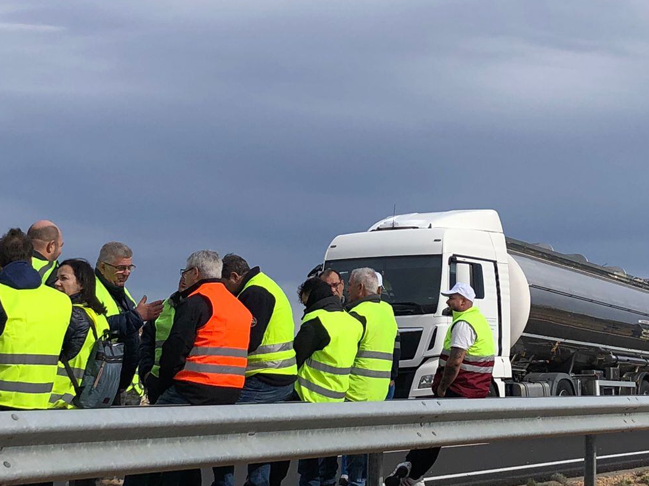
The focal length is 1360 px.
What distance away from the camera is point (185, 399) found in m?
8.09

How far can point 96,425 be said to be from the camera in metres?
6.18

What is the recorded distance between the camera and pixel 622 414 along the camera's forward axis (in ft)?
36.3

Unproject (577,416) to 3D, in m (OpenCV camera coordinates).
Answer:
(1.94, 1.34, 10.38)

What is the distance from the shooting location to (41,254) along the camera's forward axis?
8.03 meters

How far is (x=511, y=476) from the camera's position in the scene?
12842 mm

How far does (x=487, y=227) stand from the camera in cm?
2156

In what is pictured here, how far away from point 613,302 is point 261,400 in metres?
20.1

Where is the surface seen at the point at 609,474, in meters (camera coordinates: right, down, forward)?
(2.55, 2.08, 12.10)

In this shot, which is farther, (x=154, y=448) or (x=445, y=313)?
(x=445, y=313)

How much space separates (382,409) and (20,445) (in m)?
2.67

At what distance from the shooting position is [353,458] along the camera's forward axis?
1024 centimetres

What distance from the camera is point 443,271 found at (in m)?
19.6

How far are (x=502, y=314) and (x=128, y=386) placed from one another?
481 inches

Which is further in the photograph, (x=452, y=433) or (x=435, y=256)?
(x=435, y=256)

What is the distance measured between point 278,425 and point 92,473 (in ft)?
4.50

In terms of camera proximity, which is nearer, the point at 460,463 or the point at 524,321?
the point at 460,463

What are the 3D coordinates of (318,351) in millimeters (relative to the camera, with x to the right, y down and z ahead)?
(-38, 748, 9437)

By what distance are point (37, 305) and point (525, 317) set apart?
54.3 ft

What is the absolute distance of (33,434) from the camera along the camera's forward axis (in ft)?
19.3

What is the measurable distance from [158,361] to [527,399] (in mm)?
2741

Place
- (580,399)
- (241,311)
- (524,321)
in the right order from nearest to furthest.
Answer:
(241,311), (580,399), (524,321)

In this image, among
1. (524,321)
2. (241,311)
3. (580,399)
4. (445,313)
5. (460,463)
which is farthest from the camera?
(524,321)
